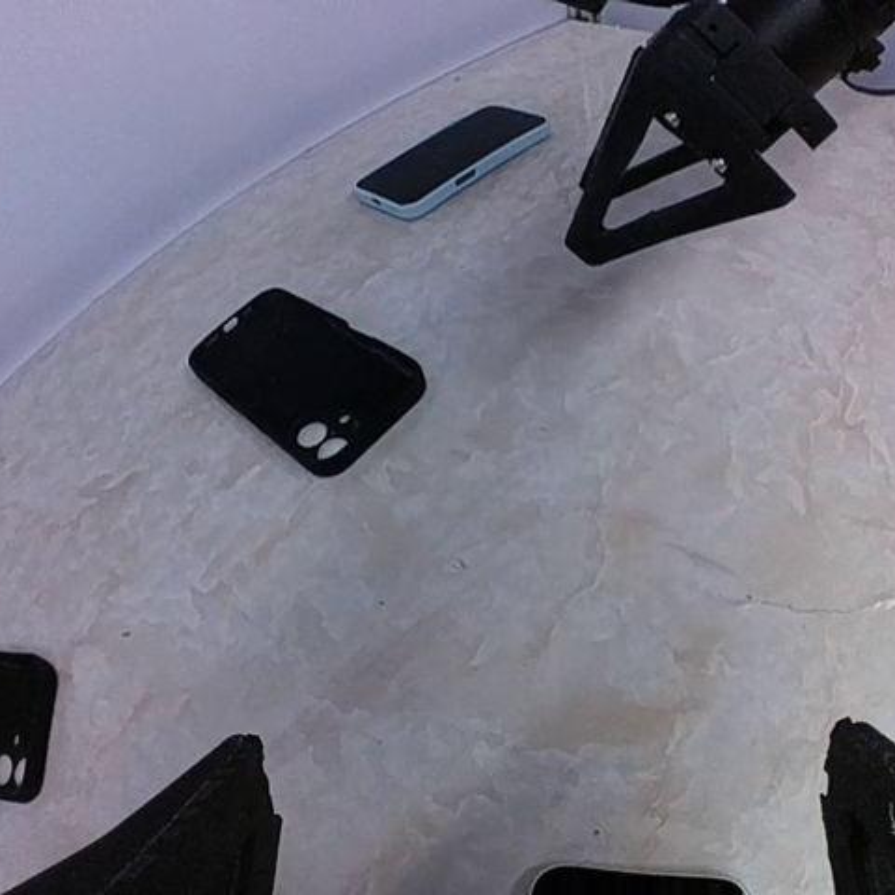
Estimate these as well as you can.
I need to center on the black phone case near <286, 362>. Shift left or right? -> Left
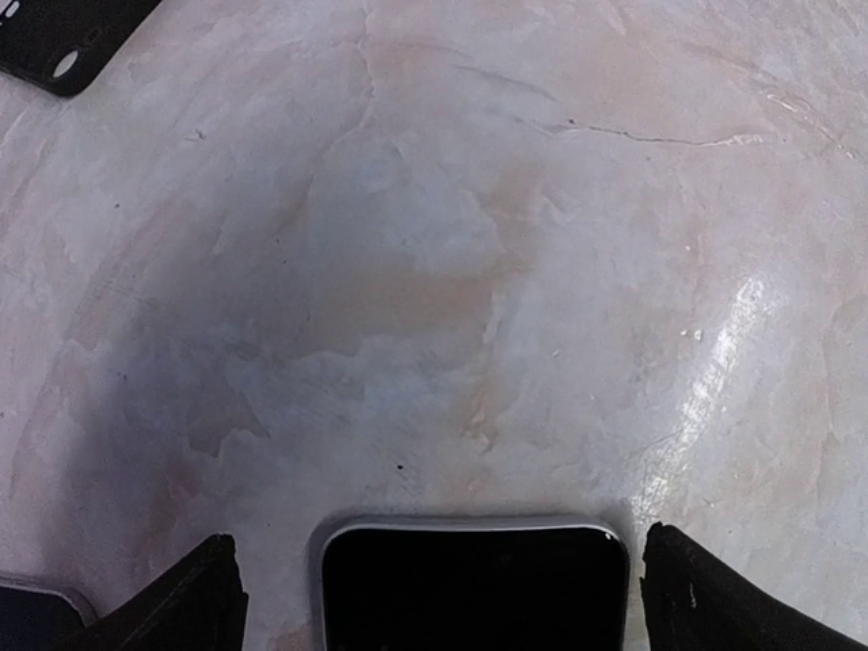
I need to center on the phone near <525, 583>. Shift left or right? -> Right
